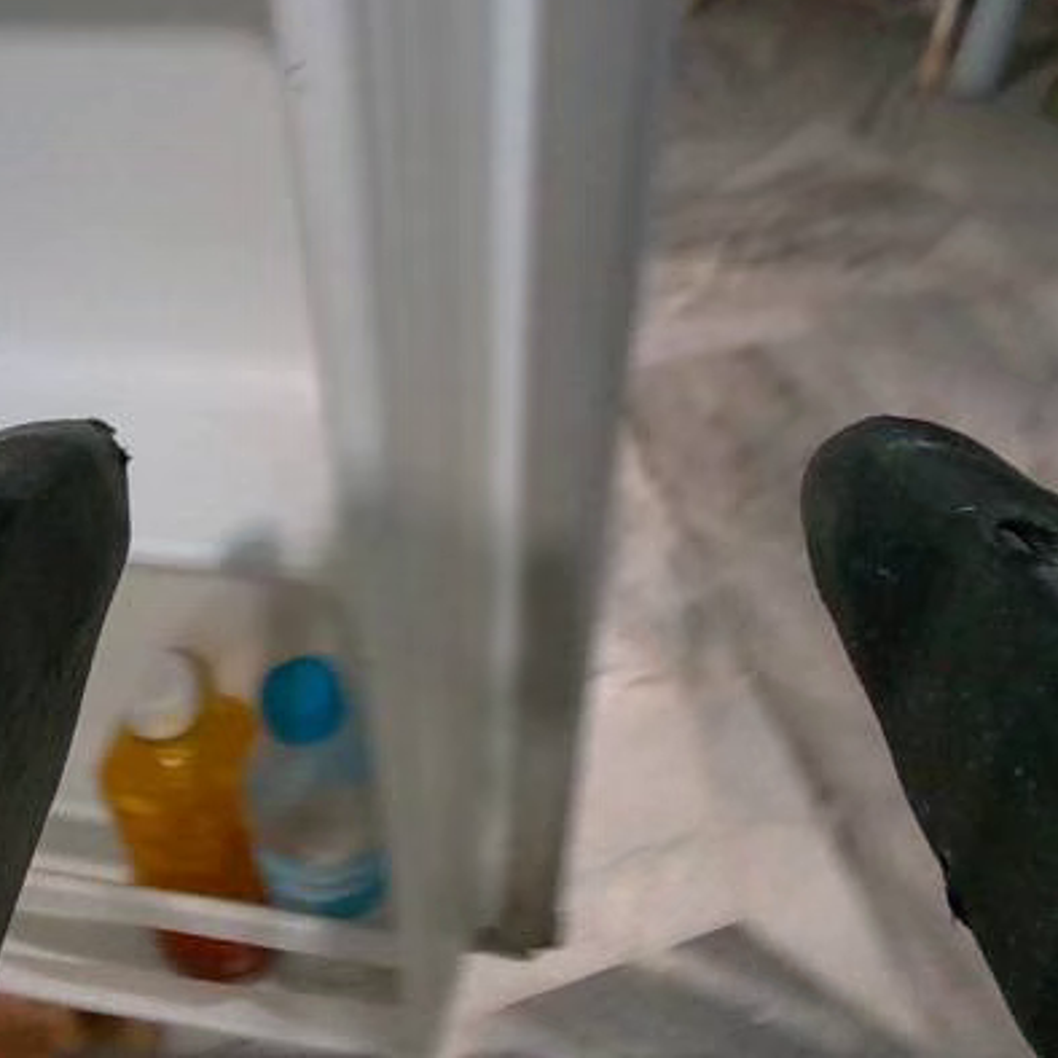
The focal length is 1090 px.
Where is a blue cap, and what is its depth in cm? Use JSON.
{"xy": [304, 707], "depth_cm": 44.1}
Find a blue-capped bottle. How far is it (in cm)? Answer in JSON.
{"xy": [312, 777], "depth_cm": 44.4}
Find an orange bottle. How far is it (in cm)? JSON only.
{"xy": [173, 769], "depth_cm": 46.4}
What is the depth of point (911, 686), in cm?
8.5
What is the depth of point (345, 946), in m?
0.473
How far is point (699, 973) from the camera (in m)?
0.793
